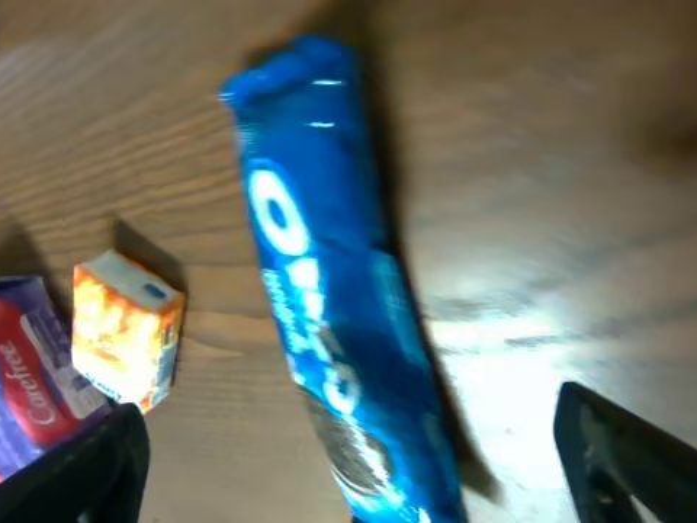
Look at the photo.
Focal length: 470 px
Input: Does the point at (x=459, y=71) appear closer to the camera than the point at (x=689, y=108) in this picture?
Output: No.
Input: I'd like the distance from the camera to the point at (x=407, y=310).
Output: About 16.5 cm.
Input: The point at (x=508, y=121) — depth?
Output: About 13.7 cm.
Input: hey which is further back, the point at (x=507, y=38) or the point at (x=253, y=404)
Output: The point at (x=253, y=404).
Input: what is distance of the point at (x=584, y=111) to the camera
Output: About 12.7 cm.
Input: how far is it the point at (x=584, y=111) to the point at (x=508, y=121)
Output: About 2.0 cm.
